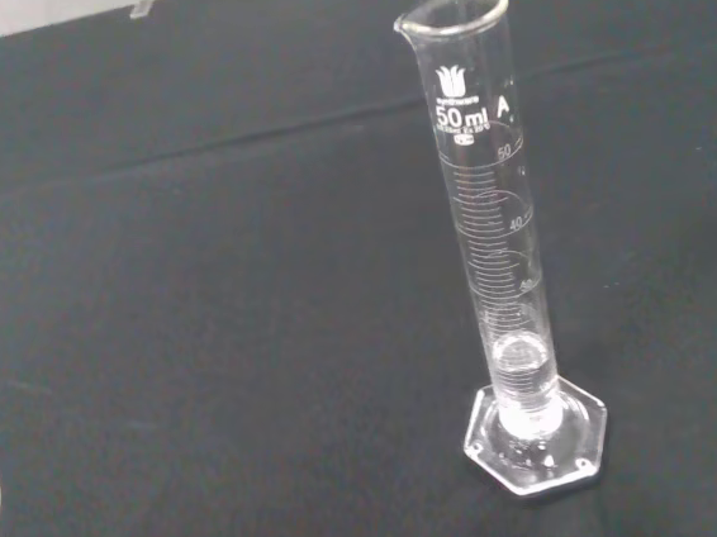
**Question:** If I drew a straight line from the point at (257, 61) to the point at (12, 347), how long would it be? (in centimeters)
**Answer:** Approx. 32.7 centimetres

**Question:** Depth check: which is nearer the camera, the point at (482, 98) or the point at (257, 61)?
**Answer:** The point at (482, 98)

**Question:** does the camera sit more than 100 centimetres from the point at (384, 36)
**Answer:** No

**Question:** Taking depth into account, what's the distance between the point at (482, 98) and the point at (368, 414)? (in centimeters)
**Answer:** Approx. 19.7 centimetres

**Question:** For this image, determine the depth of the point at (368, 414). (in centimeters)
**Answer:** Approx. 36.7 centimetres

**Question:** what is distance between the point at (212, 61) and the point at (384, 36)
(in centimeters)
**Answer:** Approx. 16.2 centimetres

